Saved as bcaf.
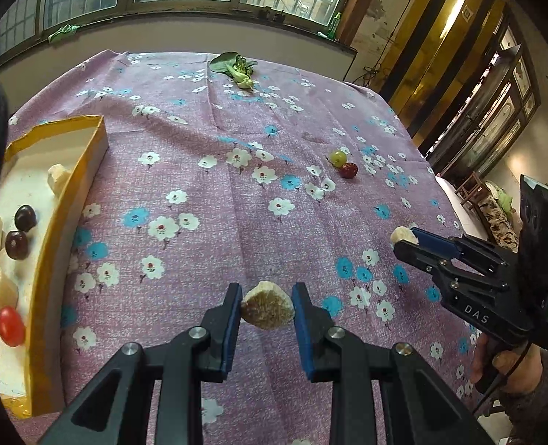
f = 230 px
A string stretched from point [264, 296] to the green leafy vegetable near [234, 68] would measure 48 centimeters.
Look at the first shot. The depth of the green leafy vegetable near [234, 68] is 40 centimeters.
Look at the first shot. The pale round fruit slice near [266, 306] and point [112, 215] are 17 centimeters apart.
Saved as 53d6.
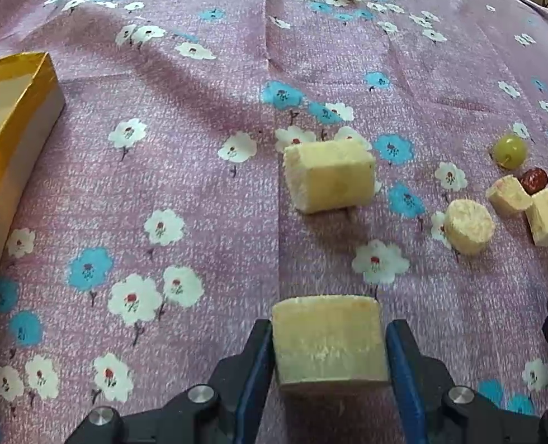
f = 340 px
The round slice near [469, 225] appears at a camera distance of 16 centimeters.
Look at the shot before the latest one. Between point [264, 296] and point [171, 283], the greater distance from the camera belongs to point [171, 283].
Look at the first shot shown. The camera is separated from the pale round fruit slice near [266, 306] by 11 centimeters.
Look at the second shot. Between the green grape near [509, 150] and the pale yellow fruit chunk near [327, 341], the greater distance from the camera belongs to the green grape.
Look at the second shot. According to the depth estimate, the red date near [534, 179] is 18 centimeters from the camera.
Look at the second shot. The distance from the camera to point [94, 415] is 7 centimeters.
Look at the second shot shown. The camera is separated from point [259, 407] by 8 centimeters.
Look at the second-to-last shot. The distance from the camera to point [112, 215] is 17 centimeters.
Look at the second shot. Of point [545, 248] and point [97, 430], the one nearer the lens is point [97, 430].
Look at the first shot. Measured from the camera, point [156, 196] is 19 centimeters away.
